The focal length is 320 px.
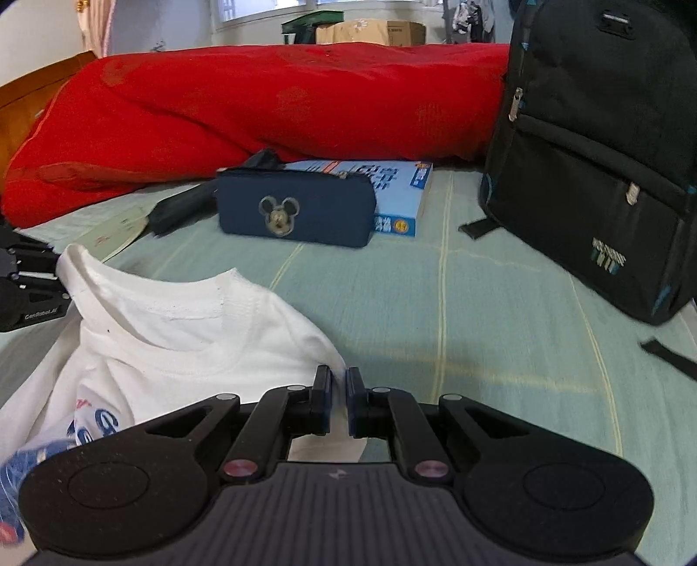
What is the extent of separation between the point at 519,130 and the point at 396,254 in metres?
0.216

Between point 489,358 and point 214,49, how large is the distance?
2.630ft

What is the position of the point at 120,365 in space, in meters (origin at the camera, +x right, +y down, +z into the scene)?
(-0.142, 0.043, 0.174)

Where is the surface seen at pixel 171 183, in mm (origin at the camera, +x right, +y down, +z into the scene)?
(-336, -233, 564)

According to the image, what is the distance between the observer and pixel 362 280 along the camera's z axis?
0.976 ft

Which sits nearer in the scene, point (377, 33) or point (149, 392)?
point (149, 392)

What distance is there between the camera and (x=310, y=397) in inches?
3.91

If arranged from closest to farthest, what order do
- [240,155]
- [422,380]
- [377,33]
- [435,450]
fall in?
[435,450]
[422,380]
[240,155]
[377,33]

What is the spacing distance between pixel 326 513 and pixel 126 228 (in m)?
0.548

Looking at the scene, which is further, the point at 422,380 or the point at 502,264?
the point at 502,264

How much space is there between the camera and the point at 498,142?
33.7 centimetres

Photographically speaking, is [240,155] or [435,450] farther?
[240,155]

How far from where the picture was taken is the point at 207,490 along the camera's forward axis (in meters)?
0.048

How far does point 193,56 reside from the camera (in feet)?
1.586

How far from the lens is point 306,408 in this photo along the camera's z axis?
0.309 ft

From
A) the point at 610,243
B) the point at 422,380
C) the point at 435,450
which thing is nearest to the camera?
the point at 435,450

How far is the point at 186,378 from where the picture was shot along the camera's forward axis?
0.163m

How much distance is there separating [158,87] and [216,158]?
0.247 metres

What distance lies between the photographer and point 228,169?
35.4 centimetres

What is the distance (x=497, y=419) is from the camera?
0.073 meters

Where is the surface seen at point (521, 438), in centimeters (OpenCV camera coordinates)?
(4.2, 3.2, 6.1)

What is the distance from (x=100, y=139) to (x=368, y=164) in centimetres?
59.5

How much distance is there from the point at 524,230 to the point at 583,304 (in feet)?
0.386
